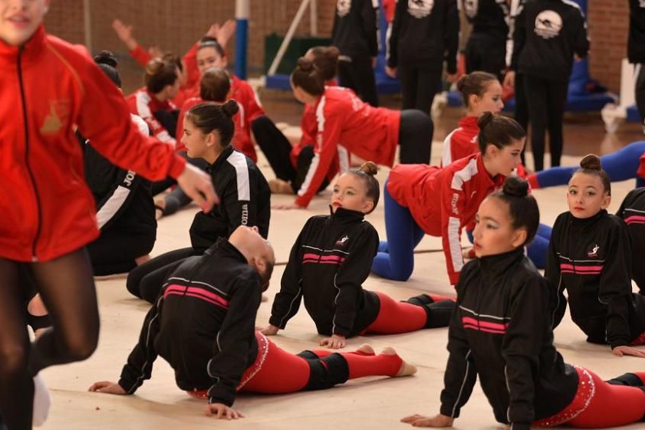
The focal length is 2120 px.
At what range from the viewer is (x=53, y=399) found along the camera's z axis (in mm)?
6387

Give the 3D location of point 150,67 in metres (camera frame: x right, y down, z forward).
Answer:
(-1.04, -0.89, 12.79)

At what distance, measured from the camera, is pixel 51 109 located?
4907 millimetres

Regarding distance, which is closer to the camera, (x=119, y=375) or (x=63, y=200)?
(x=63, y=200)

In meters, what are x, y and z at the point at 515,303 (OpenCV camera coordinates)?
(0.53, 0.24, 5.77)

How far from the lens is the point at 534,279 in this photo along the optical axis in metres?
5.80

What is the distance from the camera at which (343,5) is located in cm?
1674

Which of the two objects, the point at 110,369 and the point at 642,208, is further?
the point at 642,208

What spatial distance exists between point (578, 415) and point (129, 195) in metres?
3.84

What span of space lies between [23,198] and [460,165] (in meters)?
4.41

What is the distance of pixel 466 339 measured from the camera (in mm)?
5946

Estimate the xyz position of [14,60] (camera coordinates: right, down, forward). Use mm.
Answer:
(-705, -354, 4858)

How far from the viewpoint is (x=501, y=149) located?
8.59m

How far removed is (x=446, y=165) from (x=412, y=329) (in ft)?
5.43

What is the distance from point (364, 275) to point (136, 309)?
1293mm

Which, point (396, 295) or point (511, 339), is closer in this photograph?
point (511, 339)

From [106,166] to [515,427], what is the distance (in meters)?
4.06

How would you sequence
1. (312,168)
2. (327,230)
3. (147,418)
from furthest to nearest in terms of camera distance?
(312,168)
(327,230)
(147,418)

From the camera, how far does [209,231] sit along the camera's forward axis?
8.60 meters

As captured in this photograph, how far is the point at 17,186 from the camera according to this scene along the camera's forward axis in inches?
192

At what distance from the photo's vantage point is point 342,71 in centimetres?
1685

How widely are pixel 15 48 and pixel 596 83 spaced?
53.6ft

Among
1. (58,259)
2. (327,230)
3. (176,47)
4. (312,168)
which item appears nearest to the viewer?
(58,259)
